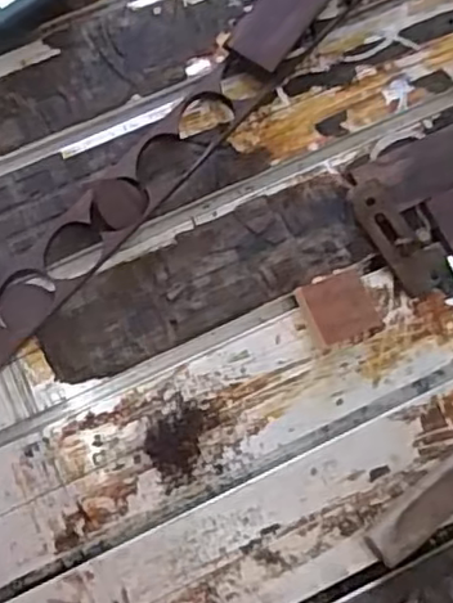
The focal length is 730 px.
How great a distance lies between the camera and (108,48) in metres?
0.605

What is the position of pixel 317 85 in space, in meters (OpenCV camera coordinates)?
(0.075, -0.187, 0.635)

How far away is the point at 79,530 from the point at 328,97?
40.5 cm

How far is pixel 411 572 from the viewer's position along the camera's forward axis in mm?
573

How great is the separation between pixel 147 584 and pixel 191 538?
45mm

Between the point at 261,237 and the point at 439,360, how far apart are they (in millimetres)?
167

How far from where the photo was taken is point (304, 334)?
59.4 centimetres

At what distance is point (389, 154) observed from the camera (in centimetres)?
62.2

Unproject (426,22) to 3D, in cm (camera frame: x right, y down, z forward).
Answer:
(17.5, -25.0, 66.7)

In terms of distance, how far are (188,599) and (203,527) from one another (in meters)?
0.050

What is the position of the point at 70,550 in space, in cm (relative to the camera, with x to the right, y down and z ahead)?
(-11.6, 18.0, 53.7)

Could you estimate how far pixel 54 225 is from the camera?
1.853 feet

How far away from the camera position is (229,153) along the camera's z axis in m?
0.607

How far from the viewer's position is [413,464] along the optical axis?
0.588 meters

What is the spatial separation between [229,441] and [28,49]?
1.197 ft

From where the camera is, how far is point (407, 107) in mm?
646

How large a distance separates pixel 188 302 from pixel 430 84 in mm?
289

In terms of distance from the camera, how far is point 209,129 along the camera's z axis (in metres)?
0.607
